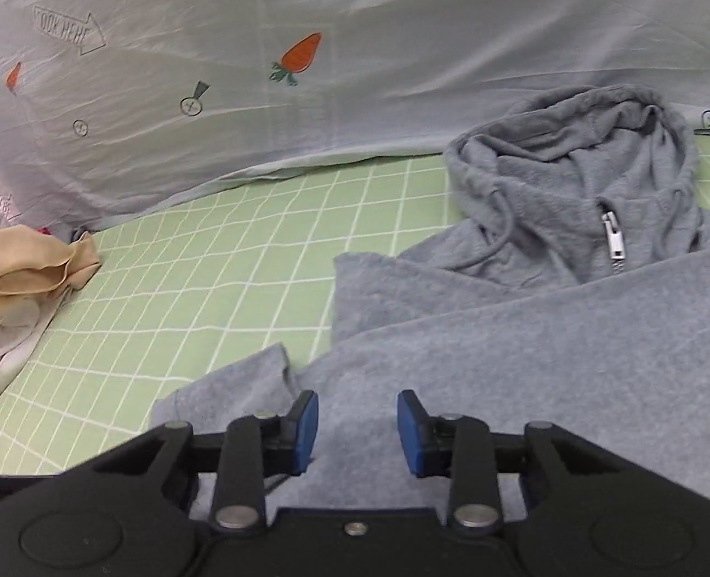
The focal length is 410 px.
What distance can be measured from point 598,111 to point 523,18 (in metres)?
0.118

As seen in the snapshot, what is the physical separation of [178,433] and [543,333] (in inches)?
6.93

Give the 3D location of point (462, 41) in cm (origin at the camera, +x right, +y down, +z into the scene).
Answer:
(10.6, -24.7, 34.3)

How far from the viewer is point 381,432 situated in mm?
180

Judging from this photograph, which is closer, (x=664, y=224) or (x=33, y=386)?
(x=664, y=224)

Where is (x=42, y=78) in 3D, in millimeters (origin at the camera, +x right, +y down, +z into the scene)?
(-445, -301, 392)

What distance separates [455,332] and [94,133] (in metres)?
0.542

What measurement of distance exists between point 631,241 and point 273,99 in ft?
1.255

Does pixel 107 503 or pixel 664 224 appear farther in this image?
pixel 664 224

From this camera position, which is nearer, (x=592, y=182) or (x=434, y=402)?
(x=434, y=402)

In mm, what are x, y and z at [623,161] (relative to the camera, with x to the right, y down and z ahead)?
(230, -111, 283)

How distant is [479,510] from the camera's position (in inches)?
2.16

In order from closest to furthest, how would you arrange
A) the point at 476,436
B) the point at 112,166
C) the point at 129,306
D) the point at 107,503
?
the point at 107,503 < the point at 476,436 < the point at 129,306 < the point at 112,166

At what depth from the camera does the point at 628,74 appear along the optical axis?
309 mm

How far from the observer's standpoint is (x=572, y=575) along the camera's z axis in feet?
0.123

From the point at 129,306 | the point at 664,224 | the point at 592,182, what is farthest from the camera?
the point at 129,306

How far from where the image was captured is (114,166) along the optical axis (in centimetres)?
49.3

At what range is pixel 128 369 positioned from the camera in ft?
0.974

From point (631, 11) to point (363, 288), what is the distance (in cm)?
38.9

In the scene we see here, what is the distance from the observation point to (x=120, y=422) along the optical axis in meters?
0.257

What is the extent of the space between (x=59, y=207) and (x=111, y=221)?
0.185 metres

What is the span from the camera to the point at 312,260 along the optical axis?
32.5 cm

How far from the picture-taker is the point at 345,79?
1.294ft
